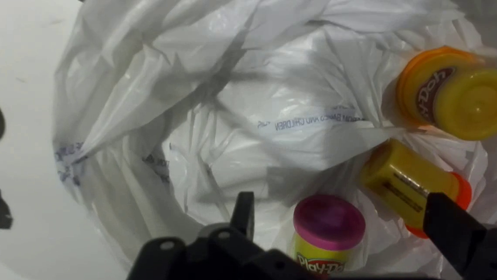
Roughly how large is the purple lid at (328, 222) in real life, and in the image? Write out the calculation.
True span: about 5.0 cm
Edges: (294, 211), (363, 234)
Span in the image = sqrt((363 - 294)^2 + (234 - 211)^2) = 73 px
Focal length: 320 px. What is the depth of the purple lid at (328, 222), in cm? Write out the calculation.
Distance = focal length * true span / span in the image = 320 * 5.0 / 73 = 21.9 cm
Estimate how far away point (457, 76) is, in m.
0.167
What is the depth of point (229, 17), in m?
0.163
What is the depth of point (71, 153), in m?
0.159
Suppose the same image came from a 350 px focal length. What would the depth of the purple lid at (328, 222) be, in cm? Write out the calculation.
Distance = focal length * true span / span in the image = 350 * 5.0 / 73 = 24.0 cm
